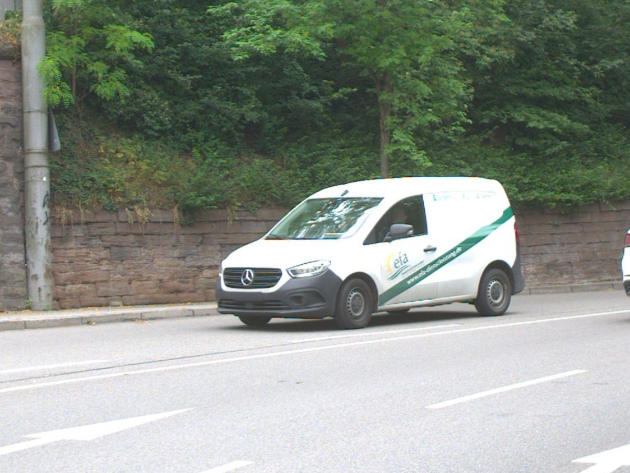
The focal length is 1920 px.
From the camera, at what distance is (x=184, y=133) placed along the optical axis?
3205 centimetres

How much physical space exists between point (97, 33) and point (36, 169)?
3.36m

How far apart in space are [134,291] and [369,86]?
767 cm

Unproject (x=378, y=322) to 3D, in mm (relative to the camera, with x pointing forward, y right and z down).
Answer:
(22911, 747, 1017)

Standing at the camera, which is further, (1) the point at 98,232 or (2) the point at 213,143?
(2) the point at 213,143

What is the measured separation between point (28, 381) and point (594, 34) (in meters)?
23.0

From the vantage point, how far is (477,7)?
31207mm

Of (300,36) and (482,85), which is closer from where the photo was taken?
(300,36)

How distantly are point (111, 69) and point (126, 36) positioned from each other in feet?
2.94

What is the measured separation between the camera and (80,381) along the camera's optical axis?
1649 cm

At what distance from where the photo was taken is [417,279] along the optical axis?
2344 centimetres

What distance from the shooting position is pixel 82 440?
12598mm

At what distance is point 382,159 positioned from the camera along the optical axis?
33.9 meters

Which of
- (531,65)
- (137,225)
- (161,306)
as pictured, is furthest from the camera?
(531,65)

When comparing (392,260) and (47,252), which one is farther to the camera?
(47,252)

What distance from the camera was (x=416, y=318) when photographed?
973 inches

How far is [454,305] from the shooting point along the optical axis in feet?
78.8

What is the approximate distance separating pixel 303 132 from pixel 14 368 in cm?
1645

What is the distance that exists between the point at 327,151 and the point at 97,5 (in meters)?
7.03

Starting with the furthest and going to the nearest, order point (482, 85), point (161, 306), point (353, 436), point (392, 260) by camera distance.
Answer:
point (482, 85), point (161, 306), point (392, 260), point (353, 436)

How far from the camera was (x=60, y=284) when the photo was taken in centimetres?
2823

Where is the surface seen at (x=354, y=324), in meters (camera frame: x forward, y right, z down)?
(23.78, 0.49, 1.08)

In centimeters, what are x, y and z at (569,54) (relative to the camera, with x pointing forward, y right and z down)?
(3763, 495, -352)
